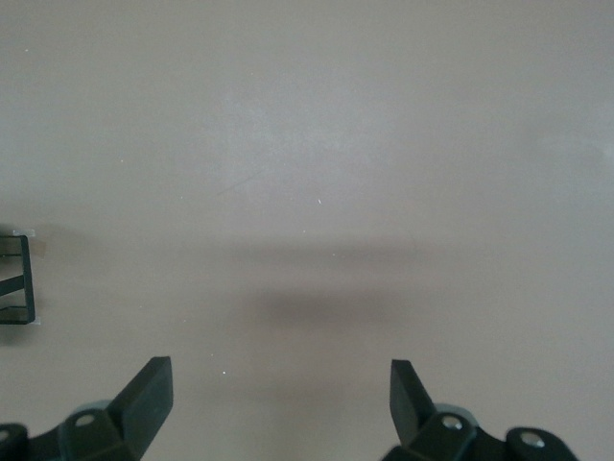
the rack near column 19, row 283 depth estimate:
52.5 cm.
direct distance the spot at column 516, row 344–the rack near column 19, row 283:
74.1 cm.
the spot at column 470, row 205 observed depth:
54.0 cm.
